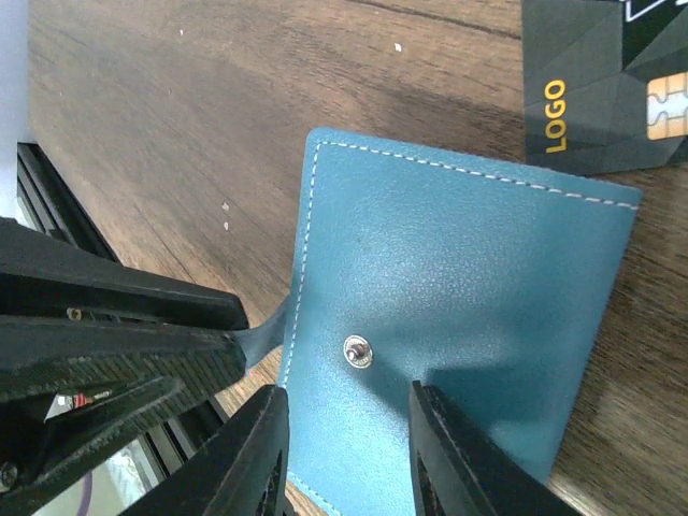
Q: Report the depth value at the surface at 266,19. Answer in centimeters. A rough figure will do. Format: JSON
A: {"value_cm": 16}
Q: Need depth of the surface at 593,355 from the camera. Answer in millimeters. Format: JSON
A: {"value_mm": 88}
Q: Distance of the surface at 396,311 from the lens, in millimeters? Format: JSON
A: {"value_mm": 96}
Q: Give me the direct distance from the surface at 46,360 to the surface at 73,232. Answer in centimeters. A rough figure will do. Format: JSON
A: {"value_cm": 33}
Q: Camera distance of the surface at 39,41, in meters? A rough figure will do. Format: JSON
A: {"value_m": 0.40}
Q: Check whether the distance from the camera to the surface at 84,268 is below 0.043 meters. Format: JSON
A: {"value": false}
